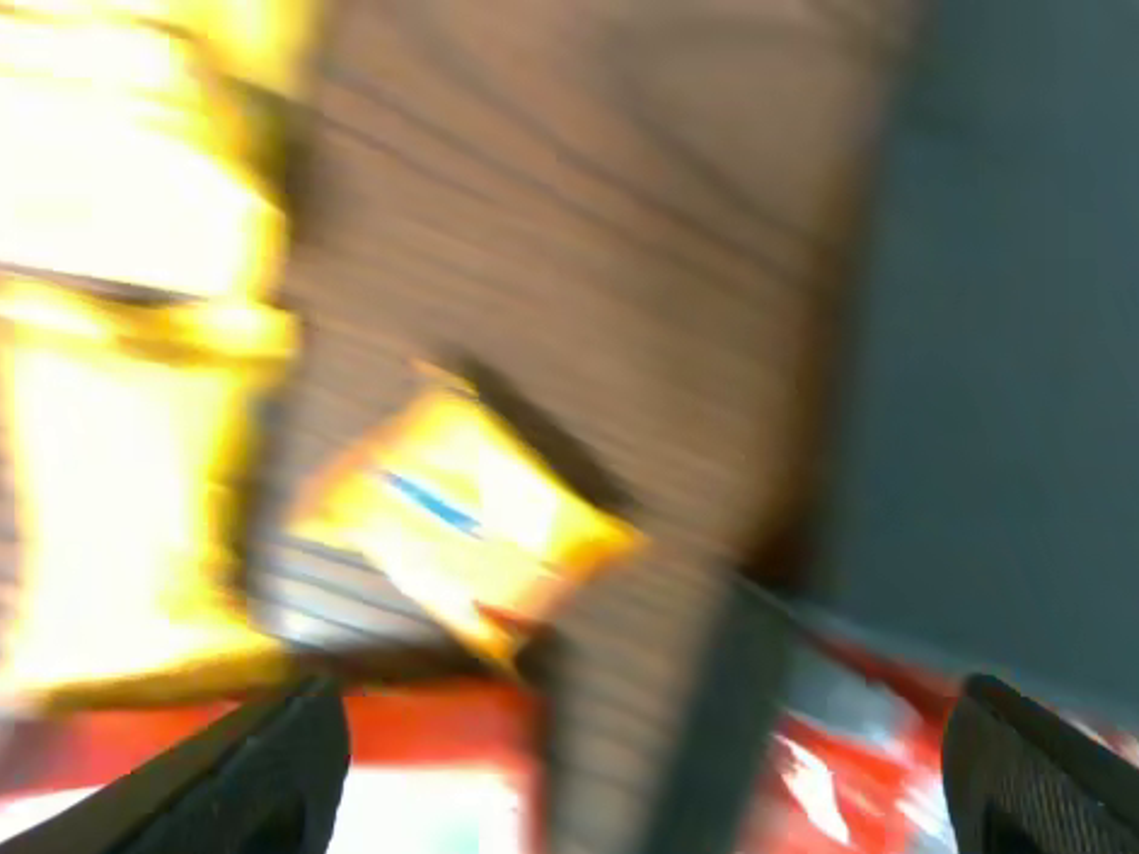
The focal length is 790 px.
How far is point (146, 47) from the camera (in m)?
0.203
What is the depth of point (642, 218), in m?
0.253
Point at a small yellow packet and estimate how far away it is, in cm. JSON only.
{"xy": [436, 497], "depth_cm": 22.3}
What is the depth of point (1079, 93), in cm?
27.6
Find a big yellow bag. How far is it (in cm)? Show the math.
Location: (131, 383)
Edges: (133, 303), (133, 702)
Size in pixels = 702 - 303 = 399 px
Real size ~ 11.1 cm
Distance = focal length * real size / size in pixels = 790 * 11.1 / 399 = 22.0 cm
